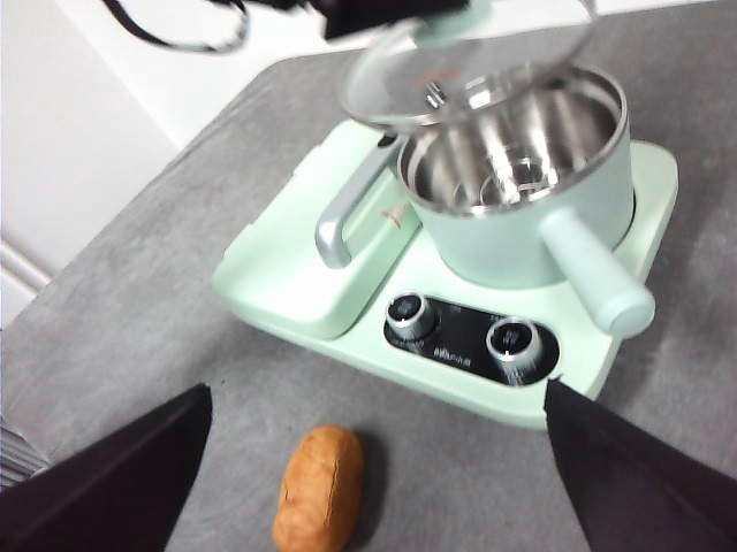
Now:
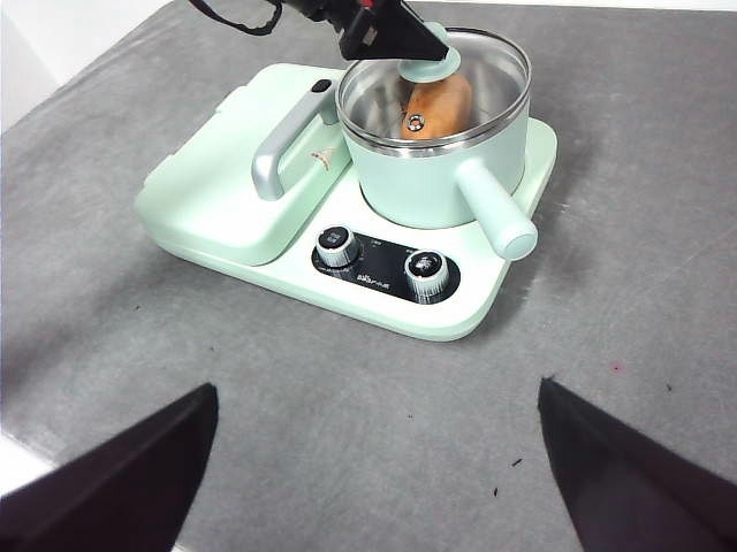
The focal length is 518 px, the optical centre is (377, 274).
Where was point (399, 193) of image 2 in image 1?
[476, 253]
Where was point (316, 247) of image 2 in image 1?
[387, 318]
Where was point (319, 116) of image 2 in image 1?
[388, 171]
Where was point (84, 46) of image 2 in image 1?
[199, 119]
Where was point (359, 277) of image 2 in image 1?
[437, 352]
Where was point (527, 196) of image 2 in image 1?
[642, 241]
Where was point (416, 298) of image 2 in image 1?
[504, 378]
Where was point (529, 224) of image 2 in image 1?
[640, 293]
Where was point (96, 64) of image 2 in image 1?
[200, 137]
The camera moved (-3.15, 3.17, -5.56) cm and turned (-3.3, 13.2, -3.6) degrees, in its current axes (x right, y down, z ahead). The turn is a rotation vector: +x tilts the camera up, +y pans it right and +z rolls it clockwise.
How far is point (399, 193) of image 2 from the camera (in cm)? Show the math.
In image 1: (476, 253)
Lens distortion: small
Without the rotation = (476, 253) rotated by (3.3, -13.2, 3.6) degrees = (358, 226)
Parallax in x = 358 - 399 = -41 px
Pixels from centre = 358 - 377 = -19 px
Depth = (focal length * move right - pixels from centre * move ahead) / parallax = (518 * (-3.15) - (-19) * (-5.56)) / (-41) = (-1631.7 - 105.64) / (-41) = -1737.34 / (-41) = 42.4 cm
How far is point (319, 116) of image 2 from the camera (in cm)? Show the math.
In image 1: (388, 171)
Lens distortion: small
Without the rotation = (388, 171) rotated by (3.3, -13.2, 3.6) degrees = (274, 134)
Parallax in x = 274 - 319 = -45 px
Pixels from centre = 274 - 377 = -103 px
Depth = (focal length * move right - pixels from centre * move ahead) / parallax = (518 * (-3.15) - (-103) * (-5.56)) / (-45) = (-1631.7 - 572.68) / (-45) = -2204.38 / (-45) = 49.0 cm
